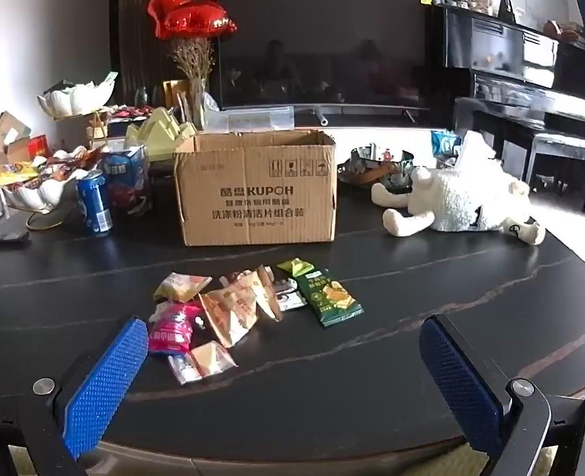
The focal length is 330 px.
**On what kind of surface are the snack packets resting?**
The snack packets are resting on a dark tabletop with a few pale, vein-like streaks.

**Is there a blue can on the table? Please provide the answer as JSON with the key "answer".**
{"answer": "yes"}

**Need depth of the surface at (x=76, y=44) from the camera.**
236.5 cm.

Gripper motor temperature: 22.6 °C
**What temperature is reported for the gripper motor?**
The reported gripper motor temperature is 22.6 °C.

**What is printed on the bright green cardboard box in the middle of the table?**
The cardboard box is brown rather than bright green, and it bears Chinese characters along with the word "KUPOH".

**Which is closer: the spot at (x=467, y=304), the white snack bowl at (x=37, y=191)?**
The spot at (x=467, y=304).

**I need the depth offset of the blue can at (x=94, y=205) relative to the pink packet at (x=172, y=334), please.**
18.8 cm.

